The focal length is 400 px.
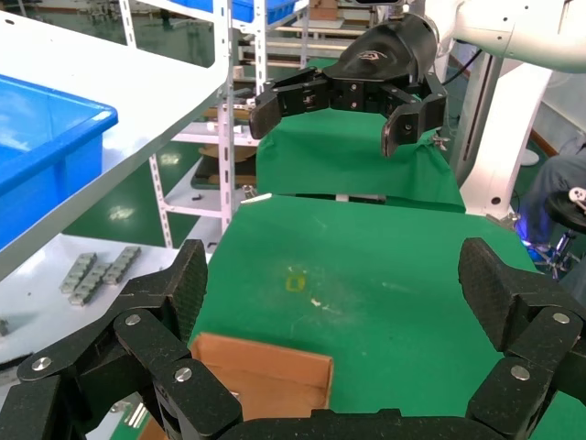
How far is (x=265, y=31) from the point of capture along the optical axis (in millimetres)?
1293

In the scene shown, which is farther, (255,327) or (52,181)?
(255,327)

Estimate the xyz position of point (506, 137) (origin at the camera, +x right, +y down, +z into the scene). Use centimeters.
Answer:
(96.2, -37.3, 176.0)

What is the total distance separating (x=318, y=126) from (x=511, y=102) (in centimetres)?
92.1

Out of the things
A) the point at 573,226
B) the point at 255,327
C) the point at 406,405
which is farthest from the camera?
the point at 573,226

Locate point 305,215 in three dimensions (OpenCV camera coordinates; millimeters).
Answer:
(28, -9, 875)

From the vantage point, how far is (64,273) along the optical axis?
0.880 meters

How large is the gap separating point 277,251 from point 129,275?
347 millimetres

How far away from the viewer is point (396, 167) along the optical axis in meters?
1.393

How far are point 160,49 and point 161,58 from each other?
4184 mm

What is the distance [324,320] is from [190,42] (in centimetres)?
492.4

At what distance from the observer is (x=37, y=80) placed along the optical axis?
0.578m

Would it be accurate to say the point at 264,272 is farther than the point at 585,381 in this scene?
Yes

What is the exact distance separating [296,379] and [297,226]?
0.370 m

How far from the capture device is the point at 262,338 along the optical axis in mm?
589

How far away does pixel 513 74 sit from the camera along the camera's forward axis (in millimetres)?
1644

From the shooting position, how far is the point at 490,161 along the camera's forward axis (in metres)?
1.841

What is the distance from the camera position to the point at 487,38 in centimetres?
53.5

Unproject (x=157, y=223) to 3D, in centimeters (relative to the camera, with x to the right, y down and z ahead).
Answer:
(-78.2, 1.9, 231.8)

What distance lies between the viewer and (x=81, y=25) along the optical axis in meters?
4.711

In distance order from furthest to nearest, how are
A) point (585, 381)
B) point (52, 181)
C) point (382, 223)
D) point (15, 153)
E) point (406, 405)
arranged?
point (382, 223)
point (406, 405)
point (15, 153)
point (52, 181)
point (585, 381)

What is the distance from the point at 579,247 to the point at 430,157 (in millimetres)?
1571

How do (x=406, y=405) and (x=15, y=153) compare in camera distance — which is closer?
(x=15, y=153)
